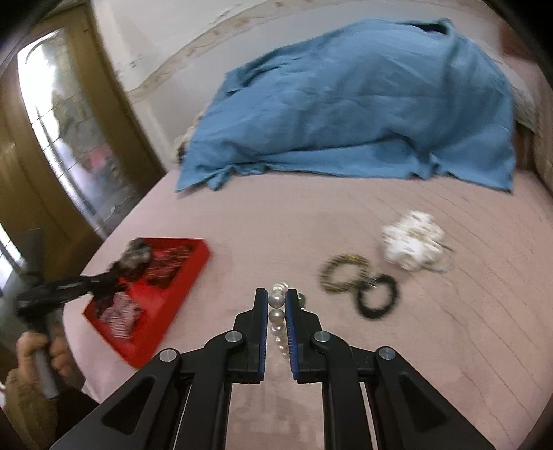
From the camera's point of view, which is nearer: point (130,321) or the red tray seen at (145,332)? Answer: Between point (130,321) and the red tray seen at (145,332), the one closer to the camera is the red tray seen at (145,332).
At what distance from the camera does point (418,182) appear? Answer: The distance from the camera to point (418,182) is 32.2 centimeters.
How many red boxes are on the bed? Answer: One
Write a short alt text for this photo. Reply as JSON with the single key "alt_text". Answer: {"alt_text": "A black gripper over a bed with hair accessories on it, a red box at the left and a blue cloth at the back"}
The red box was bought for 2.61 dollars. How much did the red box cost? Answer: 2.61 dollars
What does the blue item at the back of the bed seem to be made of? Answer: Fabric
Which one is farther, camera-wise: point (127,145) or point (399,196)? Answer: Of point (127,145) and point (399,196), the one with the larger depth is point (127,145).
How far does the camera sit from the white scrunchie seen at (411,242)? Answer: Judging by eye, the white scrunchie seen at (411,242) is 20.0 centimeters from the camera.
